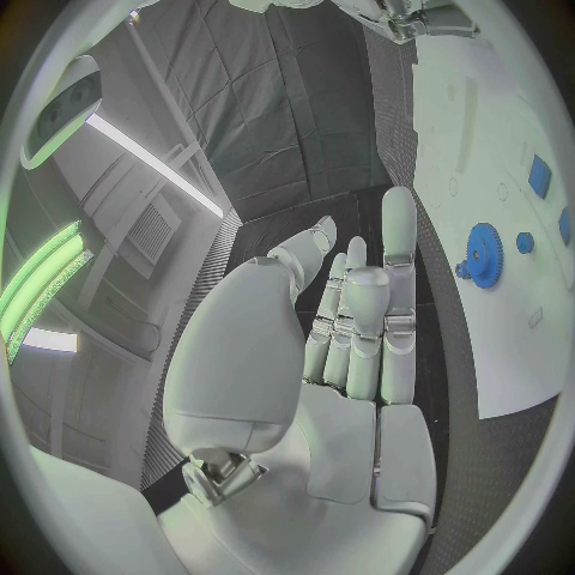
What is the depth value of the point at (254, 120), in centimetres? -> 87.0
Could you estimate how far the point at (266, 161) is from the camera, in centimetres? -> 107.4
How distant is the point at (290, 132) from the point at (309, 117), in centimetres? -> 15.3
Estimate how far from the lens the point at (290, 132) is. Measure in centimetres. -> 91.5
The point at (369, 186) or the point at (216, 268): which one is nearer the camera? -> point at (369, 186)
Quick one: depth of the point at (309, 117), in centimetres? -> 83.2
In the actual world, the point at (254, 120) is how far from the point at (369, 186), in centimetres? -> 92.9
